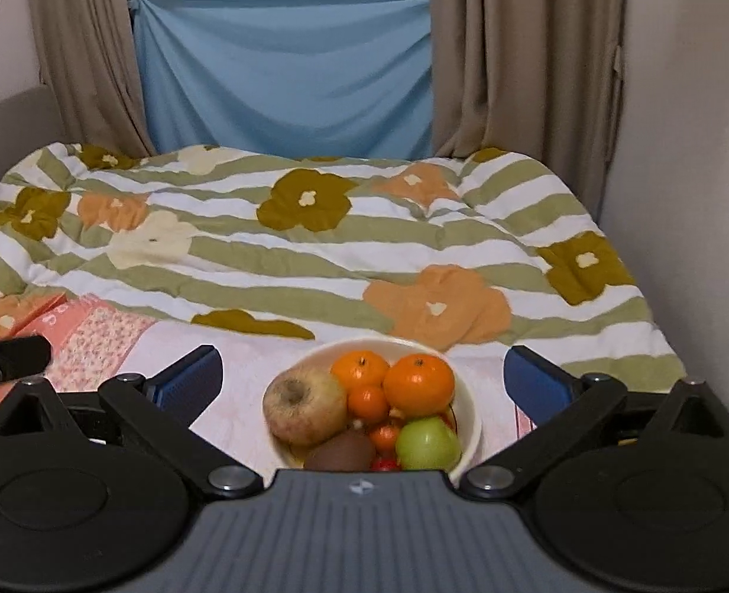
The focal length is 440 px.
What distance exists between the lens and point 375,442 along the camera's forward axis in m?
0.376

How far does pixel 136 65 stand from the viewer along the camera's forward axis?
4.398 feet

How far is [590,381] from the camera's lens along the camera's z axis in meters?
0.093

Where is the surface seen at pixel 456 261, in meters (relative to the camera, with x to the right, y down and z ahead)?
(0.195, -0.073, 0.919)

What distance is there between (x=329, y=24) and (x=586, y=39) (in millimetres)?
879

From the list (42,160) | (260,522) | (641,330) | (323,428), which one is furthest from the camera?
(42,160)

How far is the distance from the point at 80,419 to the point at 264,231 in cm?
99.2

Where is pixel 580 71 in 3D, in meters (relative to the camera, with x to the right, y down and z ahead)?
(0.701, -0.697, 1.156)

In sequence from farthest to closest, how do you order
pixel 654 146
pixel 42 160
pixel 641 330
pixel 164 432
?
1. pixel 42 160
2. pixel 654 146
3. pixel 641 330
4. pixel 164 432

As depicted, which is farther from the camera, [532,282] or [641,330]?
[532,282]

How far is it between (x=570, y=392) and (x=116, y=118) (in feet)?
5.909

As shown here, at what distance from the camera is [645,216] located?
108.9cm

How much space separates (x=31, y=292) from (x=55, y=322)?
1.783ft

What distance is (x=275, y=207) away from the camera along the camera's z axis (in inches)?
43.34

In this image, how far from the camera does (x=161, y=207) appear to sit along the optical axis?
3.648ft

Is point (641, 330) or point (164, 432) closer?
point (164, 432)

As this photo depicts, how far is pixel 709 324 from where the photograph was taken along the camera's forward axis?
0.789 m

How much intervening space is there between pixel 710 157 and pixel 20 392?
3.762 feet

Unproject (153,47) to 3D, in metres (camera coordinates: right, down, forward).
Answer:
(-0.834, -0.953, 1.381)

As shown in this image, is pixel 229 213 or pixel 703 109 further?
pixel 229 213

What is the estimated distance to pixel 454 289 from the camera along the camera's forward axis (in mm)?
860

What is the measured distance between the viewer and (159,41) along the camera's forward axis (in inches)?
53.78

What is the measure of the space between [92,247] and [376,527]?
120.8cm
